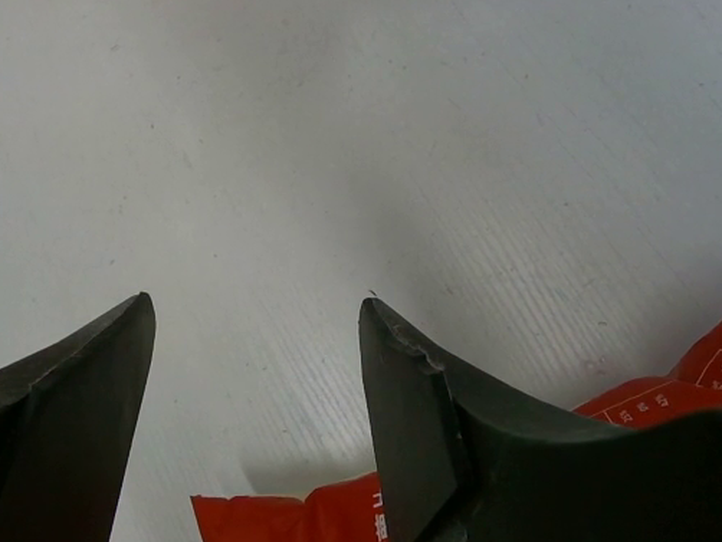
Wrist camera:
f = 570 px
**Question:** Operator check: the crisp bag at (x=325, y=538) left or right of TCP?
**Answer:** Right, judging by the image.

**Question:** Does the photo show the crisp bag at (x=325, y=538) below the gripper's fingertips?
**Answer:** Yes.

